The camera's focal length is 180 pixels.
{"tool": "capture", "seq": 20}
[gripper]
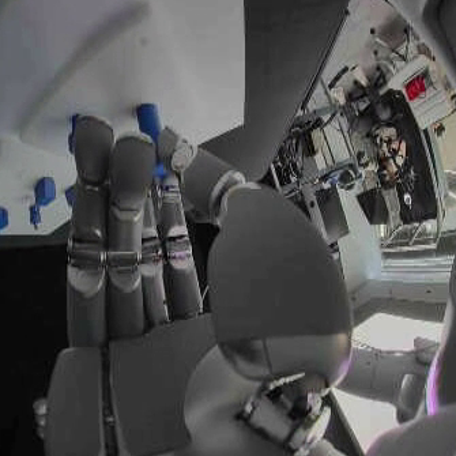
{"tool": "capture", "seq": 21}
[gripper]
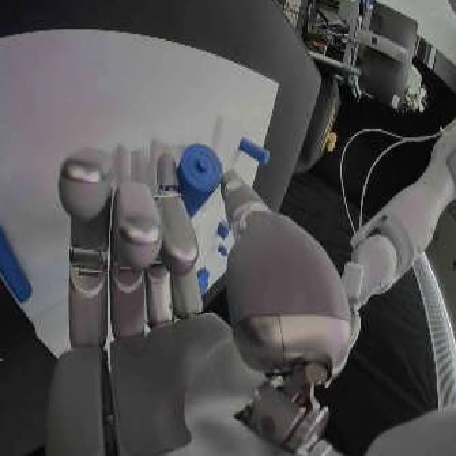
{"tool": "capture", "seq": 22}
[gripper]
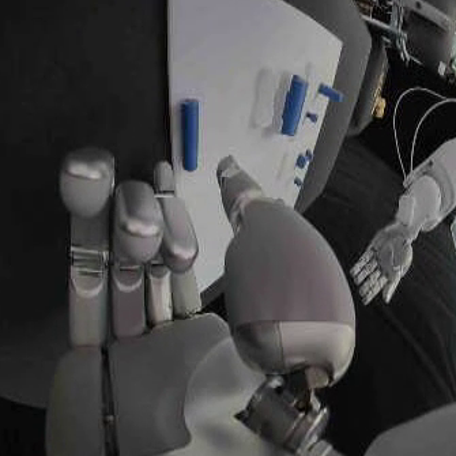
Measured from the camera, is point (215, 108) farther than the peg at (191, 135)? yes
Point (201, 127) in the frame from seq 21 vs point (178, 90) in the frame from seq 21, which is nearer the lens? point (178, 90) in the frame from seq 21
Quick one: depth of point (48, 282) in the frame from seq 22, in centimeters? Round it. 12
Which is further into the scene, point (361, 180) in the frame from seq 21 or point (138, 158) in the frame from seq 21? point (361, 180) in the frame from seq 21
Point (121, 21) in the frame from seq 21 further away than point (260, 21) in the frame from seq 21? no
